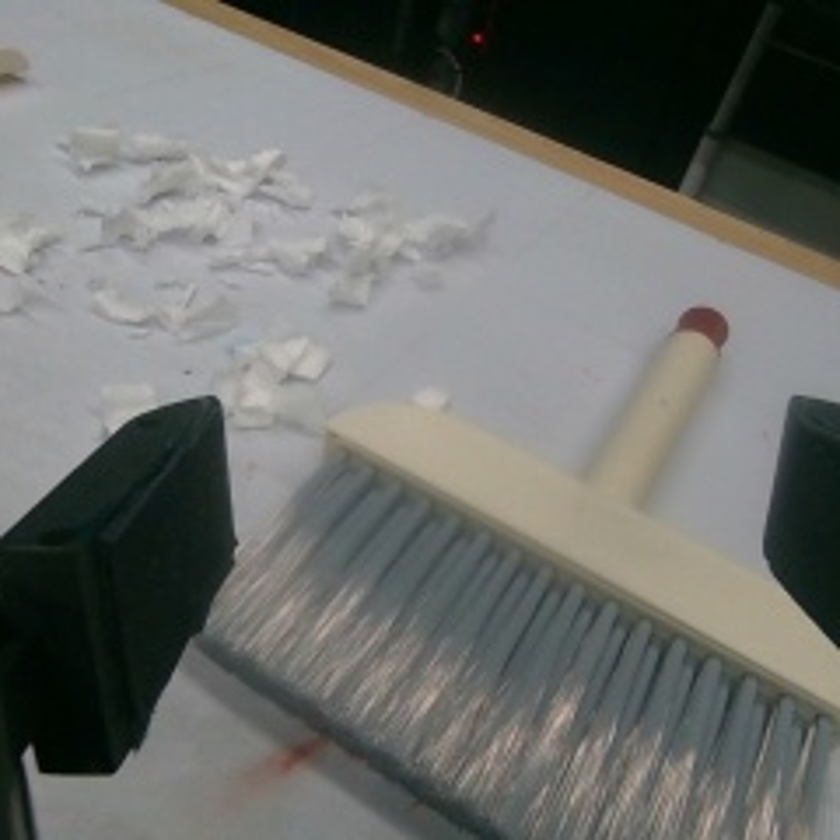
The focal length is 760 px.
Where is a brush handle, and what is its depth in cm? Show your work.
Location: (635, 453)
Opposite edges: (638, 390), (686, 418)
Size in the image = √((686 - 638)² + (418 - 390)²) = 56 px
Real size ≈ 2.1 cm
Distance = focal length · real size / size in the image = 760 · 2.1 / 56 = 28.5 cm
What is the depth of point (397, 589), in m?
0.207
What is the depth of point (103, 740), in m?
0.068
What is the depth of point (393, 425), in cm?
24.1
